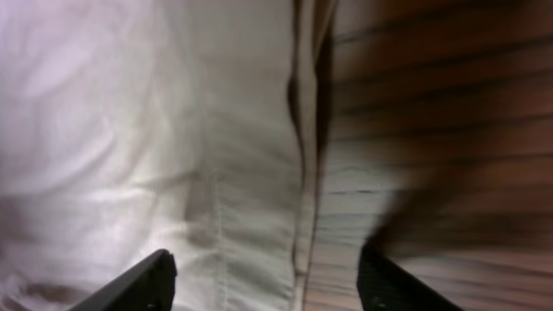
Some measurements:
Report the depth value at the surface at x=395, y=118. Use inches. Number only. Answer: 2.8
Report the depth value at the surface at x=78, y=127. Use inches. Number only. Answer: 4.1
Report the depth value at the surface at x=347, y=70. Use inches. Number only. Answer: 2.7
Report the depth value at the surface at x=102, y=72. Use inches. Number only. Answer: 3.5
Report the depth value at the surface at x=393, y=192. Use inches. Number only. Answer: 3.2
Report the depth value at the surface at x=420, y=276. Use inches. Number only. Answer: 3.7
